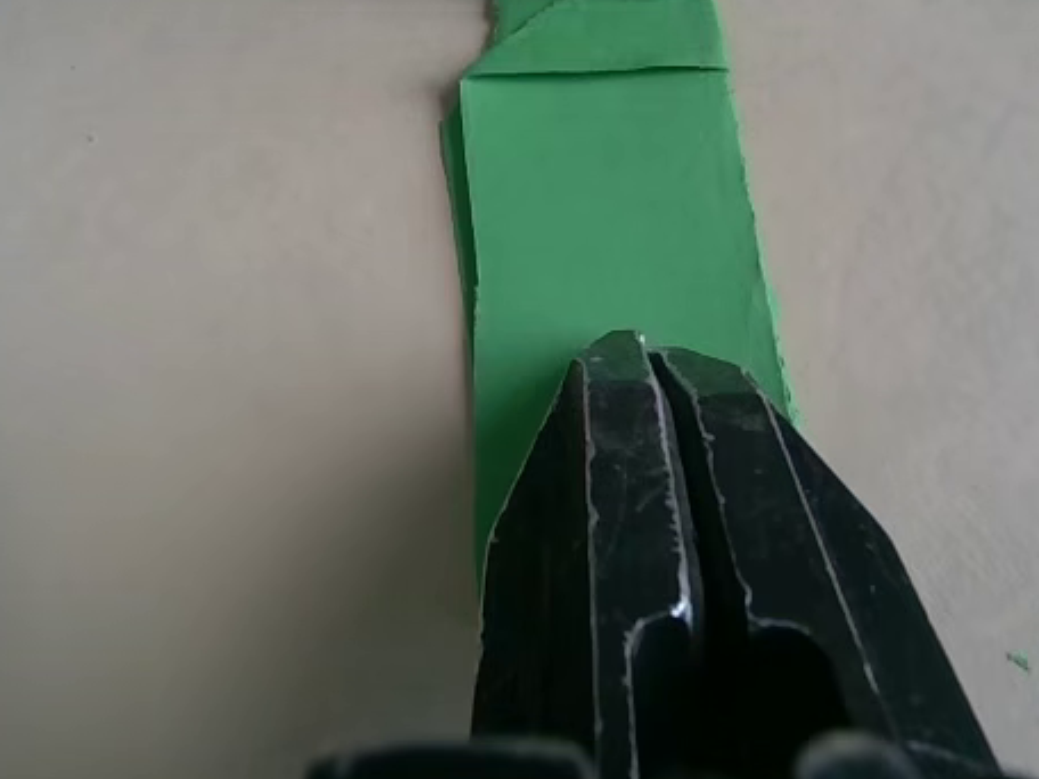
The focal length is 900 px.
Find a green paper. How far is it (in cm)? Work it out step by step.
Location: (593, 158)
Edge pixels: (459, 234), (750, 210)
Span in the image = √((750 − 459)² + (234 − 210)²) = 292 px
Real span ≈ 3.9 cm
Depth = focal length × real span ÷ span in the image = 900 × 3.9 ÷ 292 = 12.0 cm
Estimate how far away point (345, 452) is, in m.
0.108
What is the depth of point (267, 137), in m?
0.130
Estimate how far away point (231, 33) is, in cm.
13.9
